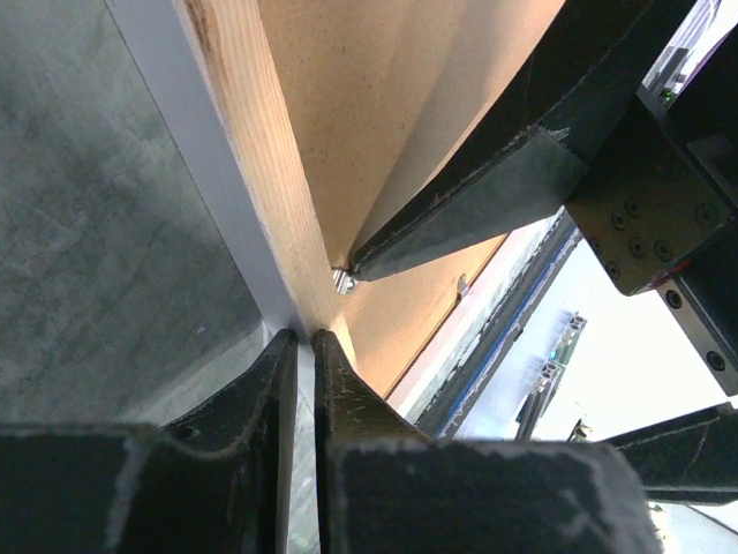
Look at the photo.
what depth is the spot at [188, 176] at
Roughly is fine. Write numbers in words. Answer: eleven centimetres
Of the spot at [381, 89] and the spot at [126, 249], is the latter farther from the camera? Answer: no
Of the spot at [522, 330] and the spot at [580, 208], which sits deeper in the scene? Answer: the spot at [522, 330]
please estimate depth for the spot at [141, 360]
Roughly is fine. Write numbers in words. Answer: twelve centimetres
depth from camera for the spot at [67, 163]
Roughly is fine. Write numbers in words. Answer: eight centimetres
